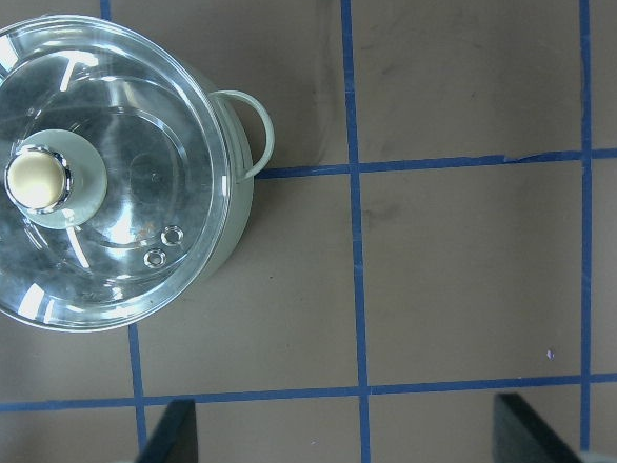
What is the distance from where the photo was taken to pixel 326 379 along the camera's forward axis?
0.530 metres

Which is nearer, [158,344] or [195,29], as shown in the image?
[195,29]

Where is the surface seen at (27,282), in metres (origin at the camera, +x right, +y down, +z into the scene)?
(-0.224, 0.041, 0.388)

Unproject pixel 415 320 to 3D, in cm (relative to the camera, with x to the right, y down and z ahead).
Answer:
(11.4, 9.5, 52.0)

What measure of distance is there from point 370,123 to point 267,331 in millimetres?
244

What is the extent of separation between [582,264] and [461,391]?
18.6 cm

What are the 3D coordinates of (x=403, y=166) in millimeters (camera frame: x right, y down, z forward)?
(98, -67, 500)

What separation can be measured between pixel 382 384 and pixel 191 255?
0.272 meters

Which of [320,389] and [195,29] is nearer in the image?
[195,29]

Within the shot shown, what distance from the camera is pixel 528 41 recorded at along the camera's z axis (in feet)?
1.582

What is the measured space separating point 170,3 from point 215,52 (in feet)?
0.213

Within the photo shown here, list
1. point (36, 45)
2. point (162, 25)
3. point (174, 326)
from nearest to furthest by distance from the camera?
point (36, 45), point (162, 25), point (174, 326)

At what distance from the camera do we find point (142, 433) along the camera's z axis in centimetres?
54.2

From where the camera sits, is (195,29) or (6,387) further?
(6,387)

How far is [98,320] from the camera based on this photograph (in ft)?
1.253

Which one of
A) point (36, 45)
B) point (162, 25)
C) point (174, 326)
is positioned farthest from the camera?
point (174, 326)

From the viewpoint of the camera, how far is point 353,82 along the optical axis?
1.606ft

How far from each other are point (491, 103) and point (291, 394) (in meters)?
0.371

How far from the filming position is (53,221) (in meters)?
0.332

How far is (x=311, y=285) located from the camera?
0.517 metres

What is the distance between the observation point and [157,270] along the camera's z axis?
38.5 centimetres

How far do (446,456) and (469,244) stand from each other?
236 mm

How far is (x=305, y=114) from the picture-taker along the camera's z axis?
0.494 metres
